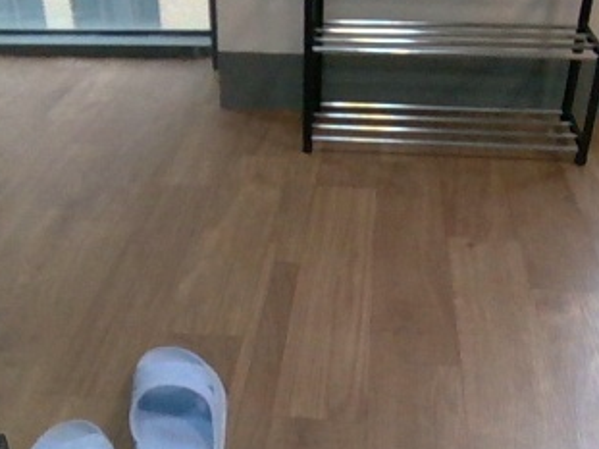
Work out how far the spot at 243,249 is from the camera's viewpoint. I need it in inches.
About 45.2 inches.
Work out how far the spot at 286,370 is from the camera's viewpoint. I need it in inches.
About 35.3 inches.
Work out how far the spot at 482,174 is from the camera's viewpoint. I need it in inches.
About 54.5 inches.
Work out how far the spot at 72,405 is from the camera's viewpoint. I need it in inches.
About 33.0 inches.
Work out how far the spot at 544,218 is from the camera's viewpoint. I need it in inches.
About 48.8 inches.
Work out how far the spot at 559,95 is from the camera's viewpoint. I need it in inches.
About 60.8 inches.
